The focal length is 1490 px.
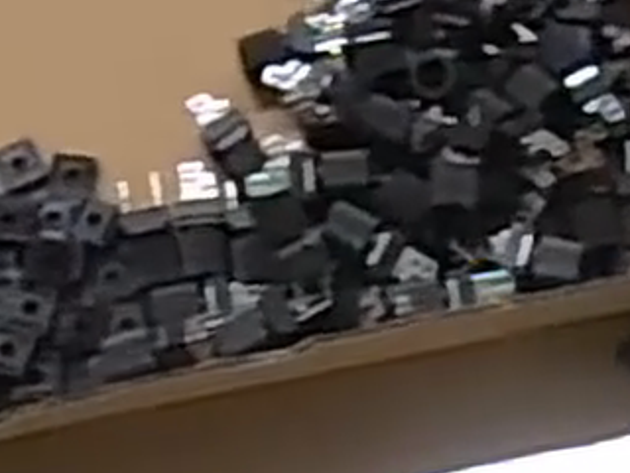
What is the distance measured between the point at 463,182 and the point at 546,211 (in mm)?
32

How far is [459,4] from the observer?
0.43 m

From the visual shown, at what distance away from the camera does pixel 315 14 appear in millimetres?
445

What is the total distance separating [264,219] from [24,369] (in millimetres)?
79

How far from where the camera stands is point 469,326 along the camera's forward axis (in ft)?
1.29

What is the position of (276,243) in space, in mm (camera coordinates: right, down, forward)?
(-10, 2, 405)

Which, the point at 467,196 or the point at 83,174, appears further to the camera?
the point at 83,174

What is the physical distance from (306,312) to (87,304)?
0.217ft

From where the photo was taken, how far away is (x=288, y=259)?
40.4 cm

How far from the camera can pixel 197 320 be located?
40.3 centimetres

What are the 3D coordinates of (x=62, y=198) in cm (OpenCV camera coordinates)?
(-7.2, -1.1, 43.4)

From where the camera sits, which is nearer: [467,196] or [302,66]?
[467,196]

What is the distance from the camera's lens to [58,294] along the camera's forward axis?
421 millimetres

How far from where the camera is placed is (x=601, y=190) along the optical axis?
16.44 inches

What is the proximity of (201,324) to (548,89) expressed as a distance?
4.57 inches

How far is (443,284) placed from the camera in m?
0.41

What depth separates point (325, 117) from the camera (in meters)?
0.42

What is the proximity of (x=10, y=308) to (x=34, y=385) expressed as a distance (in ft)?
0.08

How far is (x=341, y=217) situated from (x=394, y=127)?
29 millimetres

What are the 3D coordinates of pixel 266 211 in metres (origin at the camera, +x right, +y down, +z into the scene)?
(-0.013, -0.007, 0.406)
